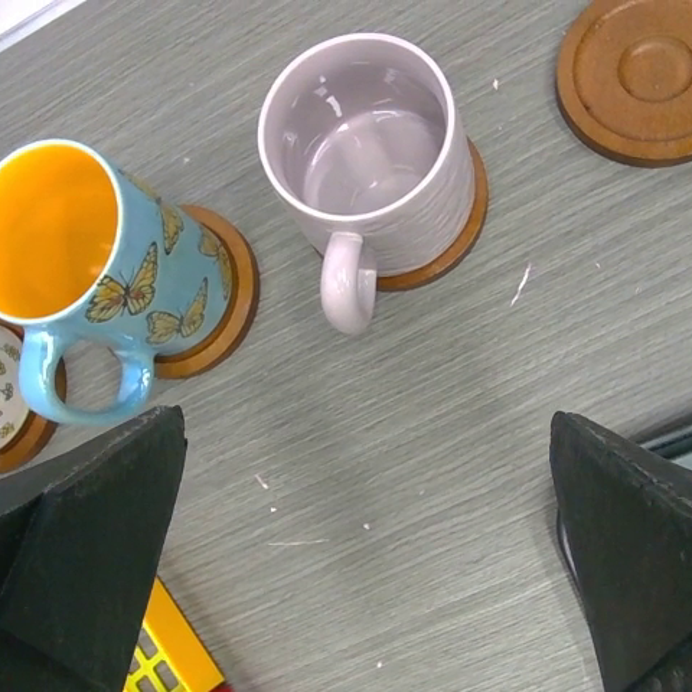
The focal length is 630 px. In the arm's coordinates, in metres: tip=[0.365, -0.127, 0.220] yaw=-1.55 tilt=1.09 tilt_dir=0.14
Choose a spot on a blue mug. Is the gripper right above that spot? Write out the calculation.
Blue mug: at (153, 277)
Spot straight below the gripper: (450, 457)
Gap right in the picture ≈ -0.128 m
Gap up in the picture ≈ 0.081 m
Picture right, in the arm's axes = (cos(yaw), sin(yaw)) = (cos(-1.55), sin(-1.55)) = (0.021, -1.000)
Picture up, in the arm's axes = (-sin(yaw), cos(yaw)) = (1.000, 0.021)
Move = gap right × picture right + gap up × picture up = -0.128 × (0.021, -1.000) + 0.081 × (1.000, 0.021) = (0.078, 0.130) m
Target = tip + move = (0.365, -0.127) + (0.078, 0.130) = (0.443, 0.003) m
Length of the move = √(0.078² + 0.130²) = 0.152 m
Lined up (within 0.02 m)? 0.152 ≥ 0.02, so no
